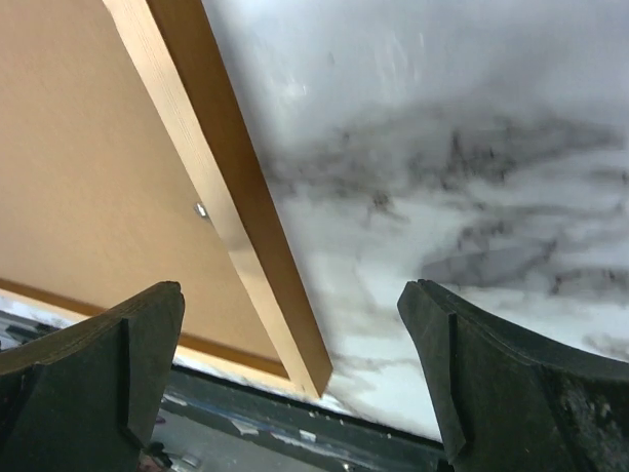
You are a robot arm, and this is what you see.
### Is the point at [345, 55] more than 78 mm from where the picture was taken? Reply YES or NO.
YES

### I'd like the distance from the camera to the point at [188, 115].
From the viewpoint of this photo, the point at [188, 115] is 116 mm away.

### In three-dimensional space, how far apart are the point at [57, 389] and the point at [473, 144]?
The point at [57, 389] and the point at [473, 144] sit about 113 mm from each other.

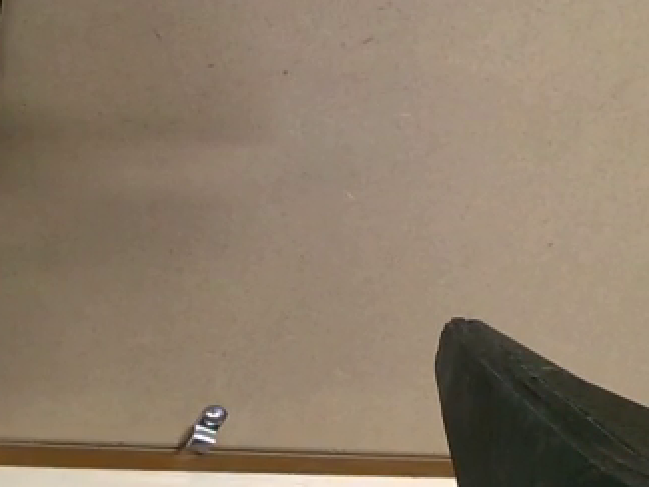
### Is the point at [566, 190] more than 500 mm from where the picture was taken? Reply YES or NO.
NO

### I'd like the distance from the camera to the point at [534, 210].
From the viewpoint of this photo, the point at [534, 210] is 251 mm away.

### In three-dimensional space, how far apart are the point at [232, 392] and the point at [534, 380]?
The point at [232, 392] and the point at [534, 380] sit about 147 mm from each other.

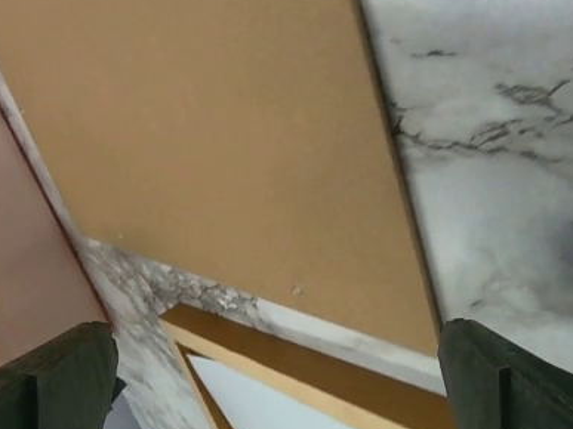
### Is the point at [166, 136] more than 550 mm from where the picture was taken? Reply YES or NO.
NO

### I'd like the distance from the camera to the point at [518, 416].
From the viewpoint of this photo, the point at [518, 416] is 94 mm away.

### In three-dimensional space, how far apart are the point at [168, 61] and the point at [242, 312]?
The point at [168, 61] and the point at [242, 312] sit about 141 mm from each other.

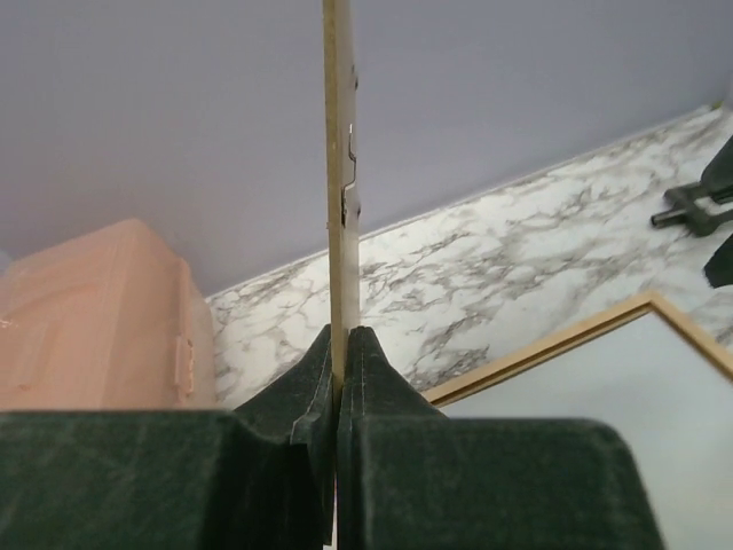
### Is the point at [471, 329] more than 1000 mm from where the picture was taken? Reply YES or NO.
NO

### I'd like the distance from the camera to the point at [233, 166].
From the viewpoint of this photo, the point at [233, 166] is 638 mm away.

### In three-dimensional space, how far apart are the point at [407, 157] and the point at [471, 329]?
The point at [407, 157] and the point at [471, 329] sit about 292 mm from each other.

